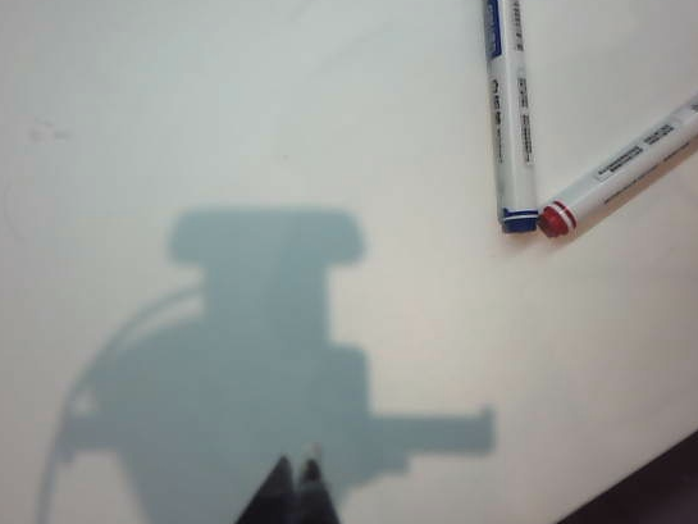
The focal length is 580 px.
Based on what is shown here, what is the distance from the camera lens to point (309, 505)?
0.089 m

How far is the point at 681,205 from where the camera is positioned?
10.50 inches

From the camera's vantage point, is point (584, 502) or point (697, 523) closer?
point (584, 502)

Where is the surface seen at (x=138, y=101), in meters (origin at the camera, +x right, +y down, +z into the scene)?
(-0.102, -0.078, 0.281)

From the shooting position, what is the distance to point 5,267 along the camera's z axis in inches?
11.04

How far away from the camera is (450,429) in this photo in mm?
267

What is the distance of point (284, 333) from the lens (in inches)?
10.74

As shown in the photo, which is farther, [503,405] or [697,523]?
[697,523]

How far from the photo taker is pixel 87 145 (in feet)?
0.924

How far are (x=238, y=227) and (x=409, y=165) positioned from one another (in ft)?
0.282

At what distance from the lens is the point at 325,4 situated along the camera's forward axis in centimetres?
27.9

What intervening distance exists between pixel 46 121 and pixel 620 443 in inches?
12.12

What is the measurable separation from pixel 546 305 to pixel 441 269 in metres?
0.050

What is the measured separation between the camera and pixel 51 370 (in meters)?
0.277

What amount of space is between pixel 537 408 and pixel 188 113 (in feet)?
0.701

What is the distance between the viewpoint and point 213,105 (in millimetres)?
280

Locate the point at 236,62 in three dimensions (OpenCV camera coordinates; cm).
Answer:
(-5.4, -9.7, 28.0)

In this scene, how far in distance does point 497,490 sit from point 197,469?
5.38 inches

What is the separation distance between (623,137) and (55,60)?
274 mm

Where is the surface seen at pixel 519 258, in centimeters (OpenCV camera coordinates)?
(7.9, -0.2, 26.9)
